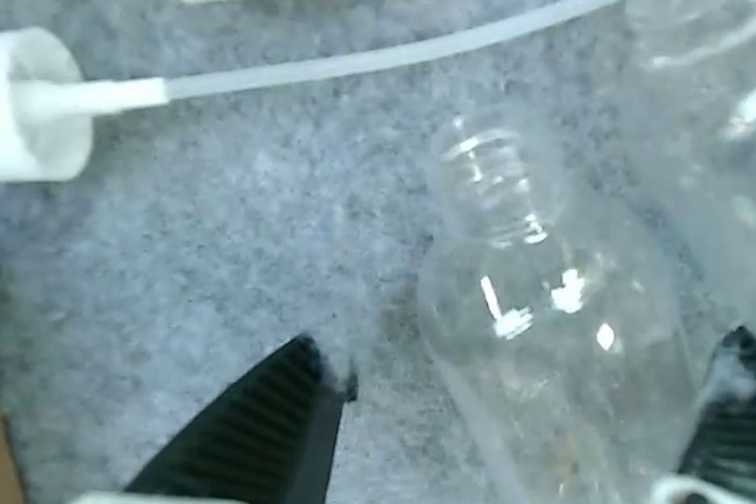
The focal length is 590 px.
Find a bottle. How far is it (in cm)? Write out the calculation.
Position in the image: (549, 319)
Opposite edges: (443, 379), (664, 270)
Size in pixels = √((664 - 443)² + (379 - 270)²) = 246 px
Physical size ≈ 5.2 cm
Distance = focal length · physical size / size in pixels = 590 · 5.2 / 246 = 12.5 cm
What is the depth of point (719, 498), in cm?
7.3
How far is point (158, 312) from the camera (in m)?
0.13
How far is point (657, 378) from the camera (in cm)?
12.7
